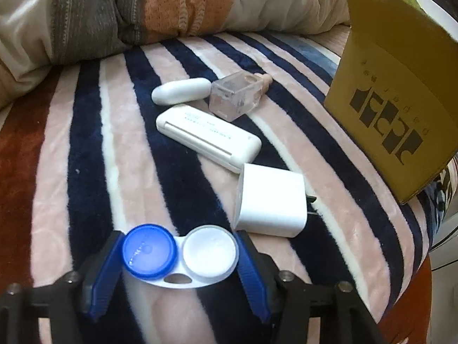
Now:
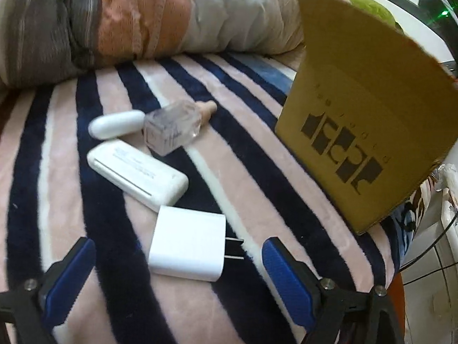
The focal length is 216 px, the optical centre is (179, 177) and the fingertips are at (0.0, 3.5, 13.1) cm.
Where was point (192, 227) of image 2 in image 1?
[274, 184]
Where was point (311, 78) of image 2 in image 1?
[358, 55]
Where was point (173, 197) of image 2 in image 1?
[251, 157]
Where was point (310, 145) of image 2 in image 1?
[358, 118]
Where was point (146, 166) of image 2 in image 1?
[220, 128]
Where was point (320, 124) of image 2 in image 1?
[367, 98]
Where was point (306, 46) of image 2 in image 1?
[352, 27]
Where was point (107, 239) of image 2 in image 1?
[185, 199]
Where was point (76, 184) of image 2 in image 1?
[145, 147]
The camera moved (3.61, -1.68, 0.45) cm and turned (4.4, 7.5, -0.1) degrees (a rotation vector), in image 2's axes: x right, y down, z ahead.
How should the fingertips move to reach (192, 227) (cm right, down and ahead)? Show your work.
Same point in image 1: (274, 184)
Lens distortion: too large to triangulate
Depth by eye ≈ 12.6 cm
Right of the camera = (x - centre x) · depth / focal length = (192 - 179) · 12.6 / 216 = 0.8 cm
Down from the camera = (y - centre y) · depth / focal length = (227 - 177) · 12.6 / 216 = 2.9 cm
From the fingertips = (right, down, depth) - fingertips = (0.8, 2.9, 12.6) - (0.0, 3.5, 13.1) = (0.8, -0.6, -0.5) cm
Between the fingers? yes
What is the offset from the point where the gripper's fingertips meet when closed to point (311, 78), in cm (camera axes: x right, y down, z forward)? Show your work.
Same point in image 1: (358, 55)
Lens distortion: too large to triangulate
Depth by eye ≈ 15.7 cm
Right of the camera ≈ 12.3 cm
Down from the camera ≈ -9.2 cm
From the fingertips = (right, down, depth) - fingertips = (12.3, -9.2, 15.7) - (0.0, 3.5, 13.1) = (12.3, -12.7, 2.6) cm
Between the fingers? no
